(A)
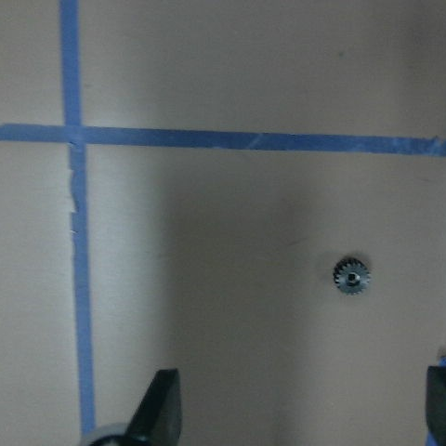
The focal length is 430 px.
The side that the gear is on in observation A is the right.
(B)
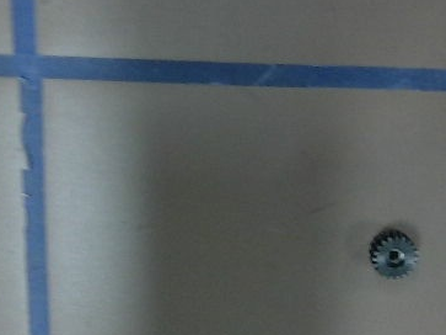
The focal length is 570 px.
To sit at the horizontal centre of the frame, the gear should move left.
